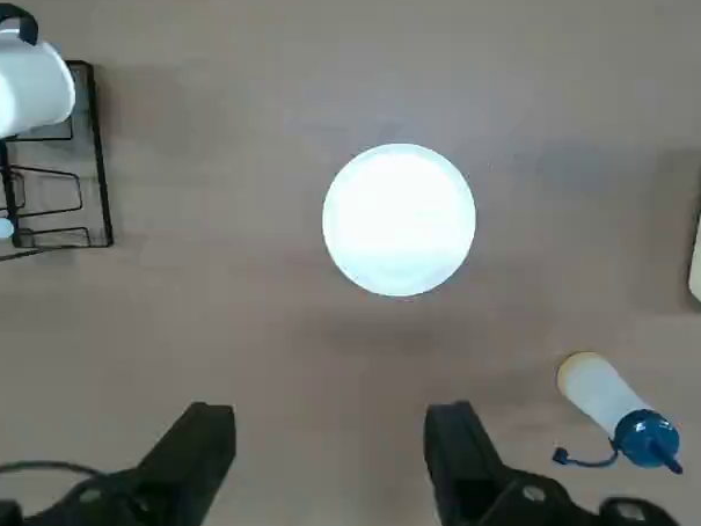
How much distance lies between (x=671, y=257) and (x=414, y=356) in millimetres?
345

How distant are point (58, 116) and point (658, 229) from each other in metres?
0.70

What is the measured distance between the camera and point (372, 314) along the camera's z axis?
58.8 centimetres

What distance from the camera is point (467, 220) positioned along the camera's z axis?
54.4cm

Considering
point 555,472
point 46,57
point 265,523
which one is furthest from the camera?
point 265,523

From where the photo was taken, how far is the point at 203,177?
22.65 inches

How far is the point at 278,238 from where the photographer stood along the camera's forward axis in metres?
0.58

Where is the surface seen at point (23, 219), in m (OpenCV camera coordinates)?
(-0.433, -0.058, 0.601)

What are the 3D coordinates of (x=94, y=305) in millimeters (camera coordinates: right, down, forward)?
(-350, 58, 617)

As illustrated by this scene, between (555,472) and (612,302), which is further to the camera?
(555,472)

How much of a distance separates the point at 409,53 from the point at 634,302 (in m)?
0.42

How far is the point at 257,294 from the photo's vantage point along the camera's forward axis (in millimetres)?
596

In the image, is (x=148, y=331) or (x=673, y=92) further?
(x=148, y=331)

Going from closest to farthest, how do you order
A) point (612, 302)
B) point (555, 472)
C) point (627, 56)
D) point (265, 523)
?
point (627, 56) → point (612, 302) → point (555, 472) → point (265, 523)

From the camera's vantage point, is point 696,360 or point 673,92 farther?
point 696,360

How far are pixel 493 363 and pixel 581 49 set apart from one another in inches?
15.62

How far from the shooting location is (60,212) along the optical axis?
59.6 cm

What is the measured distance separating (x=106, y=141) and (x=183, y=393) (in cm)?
35.0

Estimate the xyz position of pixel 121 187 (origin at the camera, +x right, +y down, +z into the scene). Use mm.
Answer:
(-296, -98, 586)

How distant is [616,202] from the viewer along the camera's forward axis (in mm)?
540

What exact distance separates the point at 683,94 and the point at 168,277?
67.3 cm

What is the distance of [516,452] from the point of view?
606 mm

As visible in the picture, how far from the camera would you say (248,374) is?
61.7 cm
